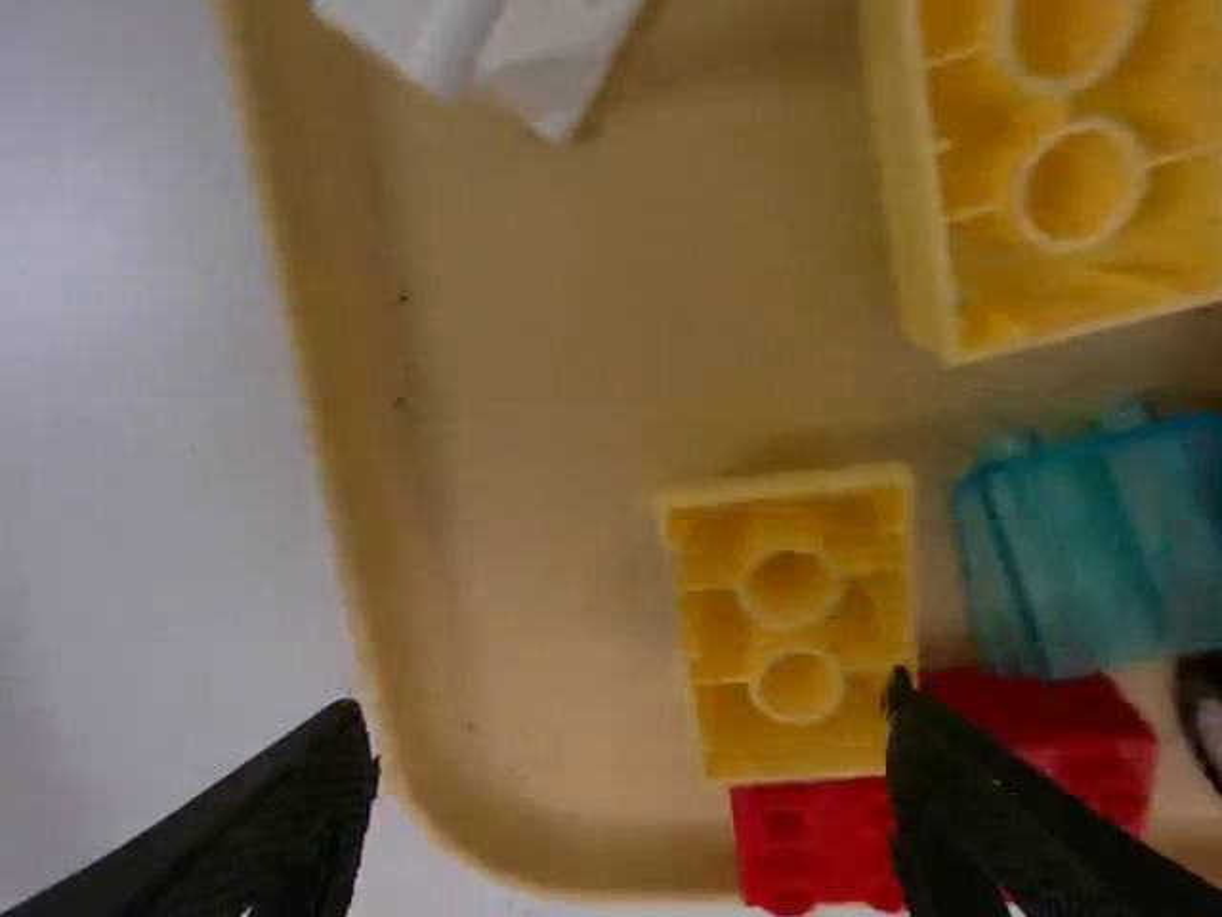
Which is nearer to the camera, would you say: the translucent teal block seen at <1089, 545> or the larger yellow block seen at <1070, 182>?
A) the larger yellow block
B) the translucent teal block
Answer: A)
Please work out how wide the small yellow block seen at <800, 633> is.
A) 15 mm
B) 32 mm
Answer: B)
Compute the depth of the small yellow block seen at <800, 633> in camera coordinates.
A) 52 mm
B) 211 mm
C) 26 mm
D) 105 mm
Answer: D)
